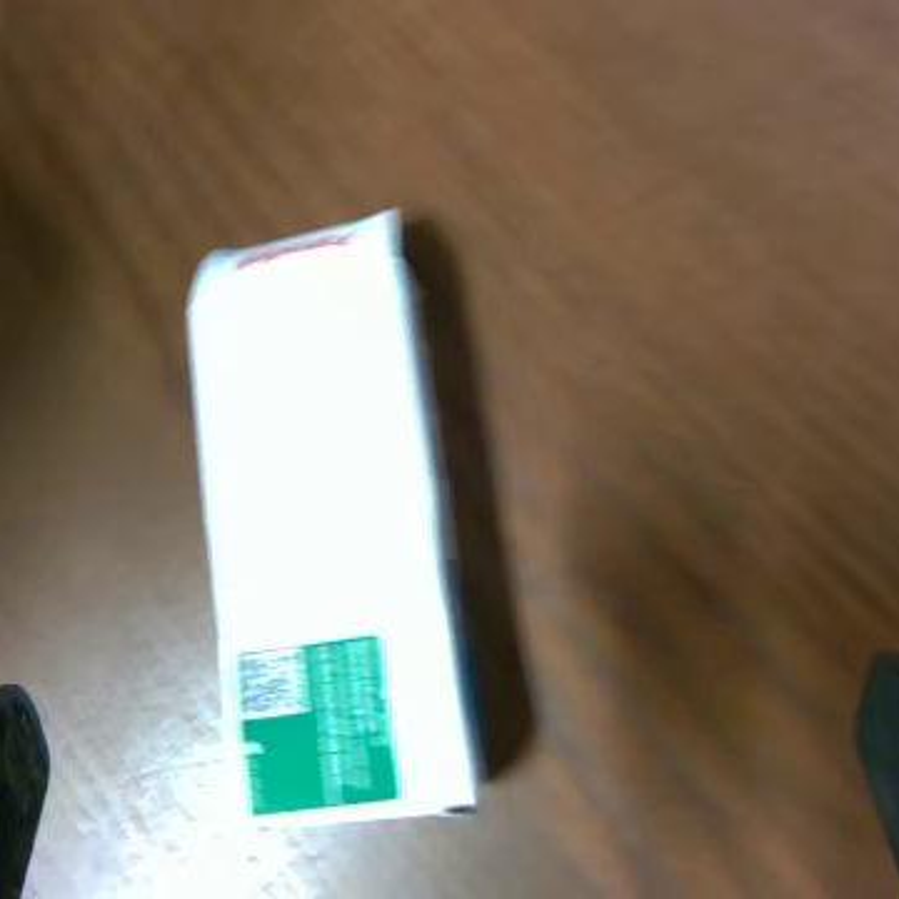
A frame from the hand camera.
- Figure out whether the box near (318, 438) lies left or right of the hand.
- left
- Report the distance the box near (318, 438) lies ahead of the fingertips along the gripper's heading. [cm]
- approximately 9.4 cm
